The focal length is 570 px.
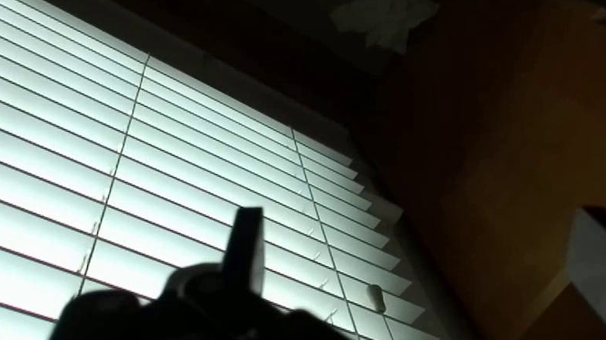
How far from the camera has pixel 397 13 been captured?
1412 mm

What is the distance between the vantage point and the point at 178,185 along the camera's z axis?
55.1 centimetres

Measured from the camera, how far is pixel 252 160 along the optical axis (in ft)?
2.282

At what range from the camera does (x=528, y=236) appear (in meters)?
0.879

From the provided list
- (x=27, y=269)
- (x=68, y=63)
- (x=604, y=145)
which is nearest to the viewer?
(x=27, y=269)

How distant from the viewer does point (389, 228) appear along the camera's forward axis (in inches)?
39.45

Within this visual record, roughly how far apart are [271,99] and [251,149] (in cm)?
61.8

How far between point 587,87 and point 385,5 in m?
0.615

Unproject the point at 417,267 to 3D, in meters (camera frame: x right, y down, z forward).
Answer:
(0.193, 0.166, 0.964)

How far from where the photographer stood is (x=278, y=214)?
2.020 feet

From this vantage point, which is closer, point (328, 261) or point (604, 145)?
point (328, 261)

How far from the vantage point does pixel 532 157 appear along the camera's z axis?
0.939 meters

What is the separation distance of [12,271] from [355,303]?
1.001 ft

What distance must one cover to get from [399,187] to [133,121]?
2.364 feet

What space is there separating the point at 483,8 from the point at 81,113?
96.5 cm

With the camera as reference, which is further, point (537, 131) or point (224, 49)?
point (224, 49)

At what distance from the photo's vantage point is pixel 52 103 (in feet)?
1.776

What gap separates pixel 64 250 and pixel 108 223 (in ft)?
0.181

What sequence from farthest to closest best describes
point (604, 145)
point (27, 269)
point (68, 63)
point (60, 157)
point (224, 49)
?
point (224, 49) → point (604, 145) → point (68, 63) → point (60, 157) → point (27, 269)

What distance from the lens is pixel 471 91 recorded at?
3.759ft

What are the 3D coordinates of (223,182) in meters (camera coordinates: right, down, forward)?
(-0.084, 0.013, 0.604)

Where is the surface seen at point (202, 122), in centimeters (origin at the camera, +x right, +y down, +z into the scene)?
(-12.6, -5.9, 71.0)
